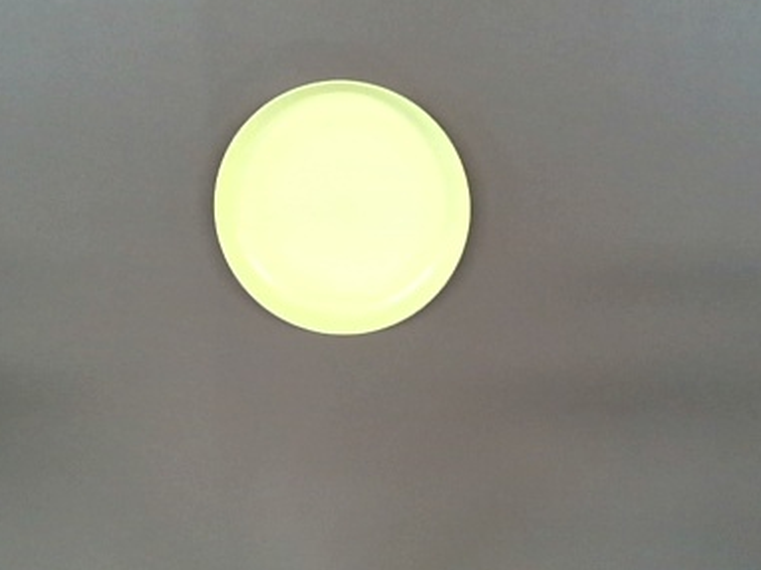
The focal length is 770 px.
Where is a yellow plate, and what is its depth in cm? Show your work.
Position in the image: (342, 187)
Endpoints: (215, 207), (469, 207)
Span in pixels = 469 - 215 = 254 px
Physical span ≈ 18.4 cm
Depth = focal length * physical span / span in pixels = 770 * 18.4 / 254 = 55.8 cm
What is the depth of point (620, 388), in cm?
61.0
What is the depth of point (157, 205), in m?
0.571
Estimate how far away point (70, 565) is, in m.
0.668
